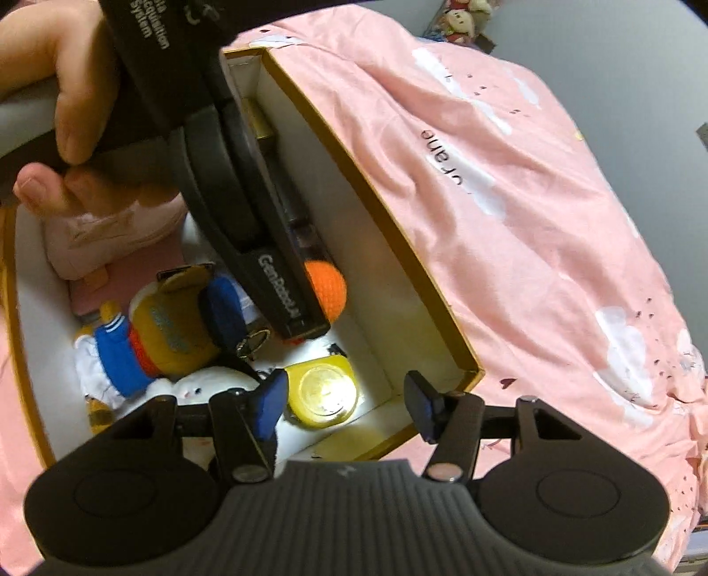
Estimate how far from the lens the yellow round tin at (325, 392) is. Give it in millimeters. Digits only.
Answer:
224
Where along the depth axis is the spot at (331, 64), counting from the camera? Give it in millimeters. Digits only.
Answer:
333
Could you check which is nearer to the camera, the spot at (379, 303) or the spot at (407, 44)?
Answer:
spot at (379, 303)
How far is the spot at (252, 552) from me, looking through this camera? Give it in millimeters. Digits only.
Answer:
34
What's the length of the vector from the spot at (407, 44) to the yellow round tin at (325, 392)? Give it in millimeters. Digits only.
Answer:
539
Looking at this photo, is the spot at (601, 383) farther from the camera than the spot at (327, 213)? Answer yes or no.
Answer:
Yes
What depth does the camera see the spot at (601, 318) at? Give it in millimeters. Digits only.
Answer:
349
